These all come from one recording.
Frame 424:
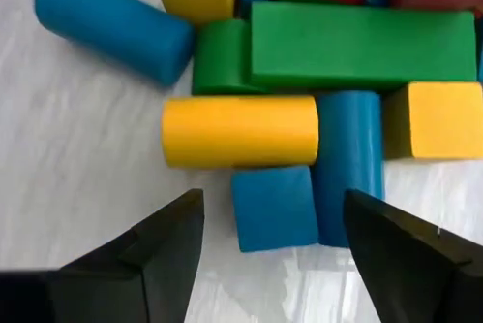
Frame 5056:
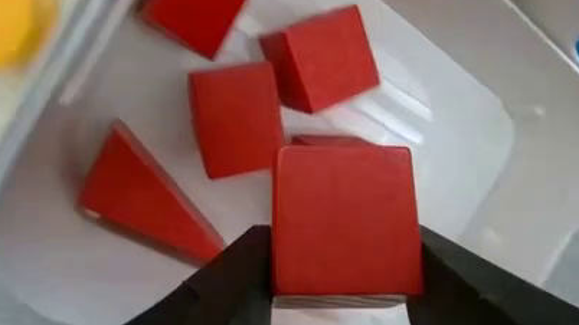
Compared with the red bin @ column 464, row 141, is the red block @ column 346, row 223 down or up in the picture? down
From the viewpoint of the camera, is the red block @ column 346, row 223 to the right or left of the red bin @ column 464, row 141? left
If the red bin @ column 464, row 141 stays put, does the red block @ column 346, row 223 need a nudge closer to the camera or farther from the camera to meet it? farther
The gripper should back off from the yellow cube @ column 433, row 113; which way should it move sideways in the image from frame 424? left
